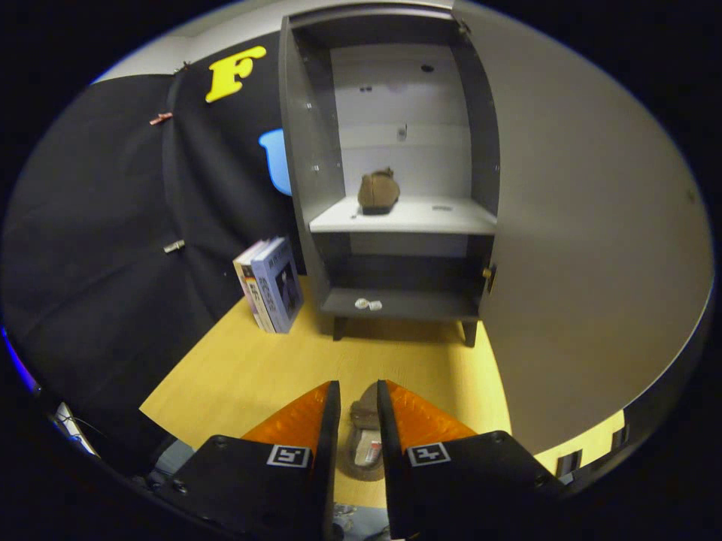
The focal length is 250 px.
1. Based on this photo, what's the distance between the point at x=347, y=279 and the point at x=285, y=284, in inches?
6.7 inches
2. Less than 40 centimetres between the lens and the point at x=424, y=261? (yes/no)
no
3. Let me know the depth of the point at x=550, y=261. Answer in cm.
21.0 centimetres
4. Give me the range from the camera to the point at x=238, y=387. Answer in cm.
46.7 centimetres
